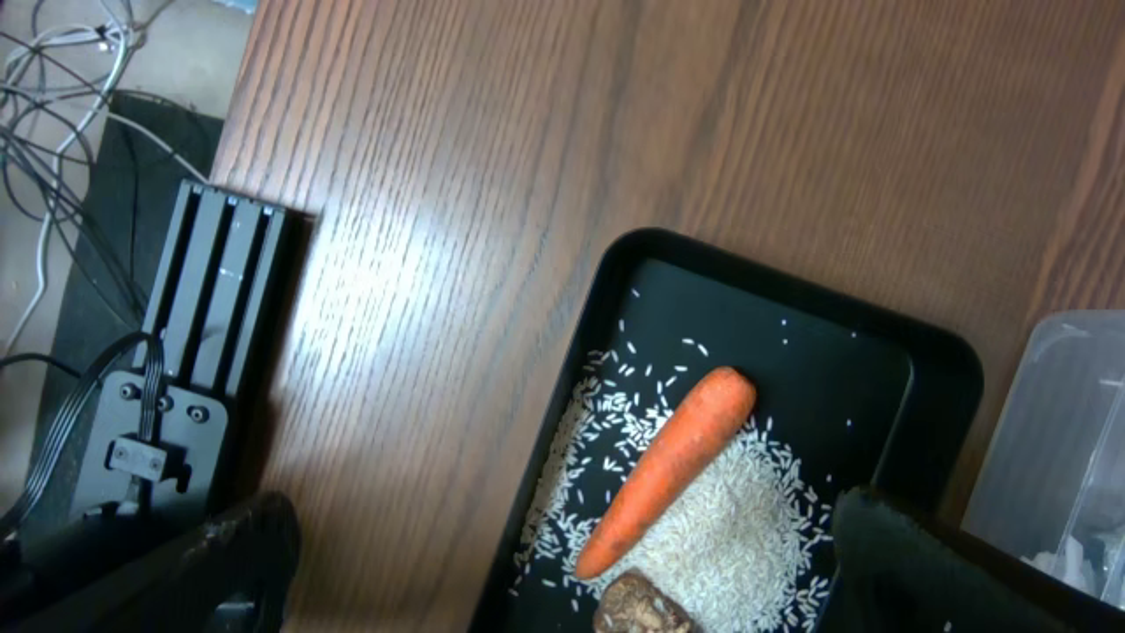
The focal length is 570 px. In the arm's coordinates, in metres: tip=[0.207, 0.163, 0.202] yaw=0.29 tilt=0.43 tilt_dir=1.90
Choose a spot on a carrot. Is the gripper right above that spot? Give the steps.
Carrot: at (693, 438)
Where the gripper would land: (571, 373)
Error right in the picture ≈ 0.060 m
Error up in the picture ≈ -0.030 m
Picture right, in the arm's axes = (cos(yaw), sin(yaw)) = (cos(0.29), sin(0.29)) = (0.958, 0.286)
Picture up, in the arm's axes = (-sin(yaw), cos(yaw)) = (-0.286, 0.958)
Move = error right × picture right + error up × picture up = 0.060 × (0.958, 0.286) + (-0.030) × (-0.286, 0.958) = (0.066, -0.012) m
New position = tip + move = (0.207, 0.163) + (0.066, -0.012) = (0.273, 0.151) m
Distance to move = √(0.066² + (-0.012)²) = 0.067 m
Lined up (within 0.02 m)? 0.067 ≥ 0.02, so no
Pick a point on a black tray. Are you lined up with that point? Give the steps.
Black tray: at (869, 380)
Where the gripper would land: (571, 373)
Error right in the picture ≈ 0.155 m
Error up in the picture ≈ -0.004 m
Picture right, in the arm's axes = (cos(yaw), sin(yaw)) = (cos(0.29), sin(0.29)) = (0.958, 0.286)
Picture up, in the arm's axes = (-sin(yaw), cos(yaw)) = (-0.286, 0.958)
Move = error right × picture right + error up × picture up = 0.155 × (0.958, 0.286) + (-0.004) × (-0.286, 0.958) = (0.150, 0.040) m
New position = tip + move = (0.207, 0.163) + (0.150, 0.040) = (0.357, 0.203) m
Distance to move = √(0.150² + 0.040²) = 0.155 m
Lined up (within 0.02 m)? 0.155 ≥ 0.02, so no
